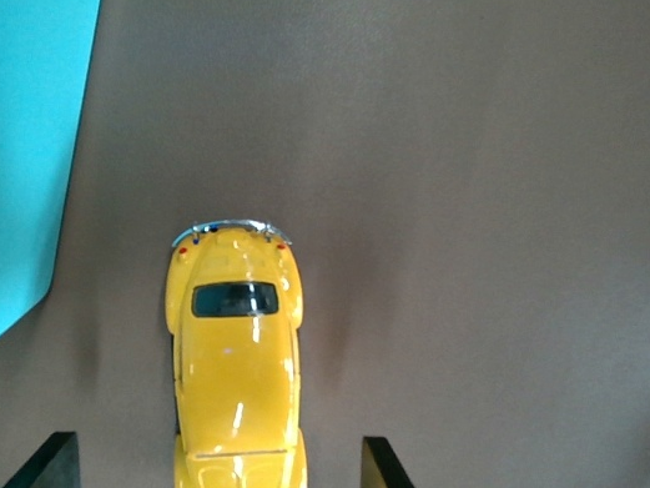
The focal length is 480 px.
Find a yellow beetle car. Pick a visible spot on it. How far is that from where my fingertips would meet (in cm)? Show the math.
Where the fingertips would meet: pixel (224, 446), depth: about 16.4 cm
Yellow beetle car: pixel (235, 293), depth: about 16.1 cm
Ahead = object depth - fingertip depth = 16.1 - 16.4 = -0.3 cm
Right of the fingertips: about 0.4 cm
Down from the fingertips: about -5.2 cm
Total distance = sqrt(ahead^2 + right^2 + down^2) = sqrt((-0.3)^2 + 0.4^2 + (-5.2)^2) = 5.2 cm
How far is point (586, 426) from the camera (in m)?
0.206
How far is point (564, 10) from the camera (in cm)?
18.0
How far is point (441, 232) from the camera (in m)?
0.188
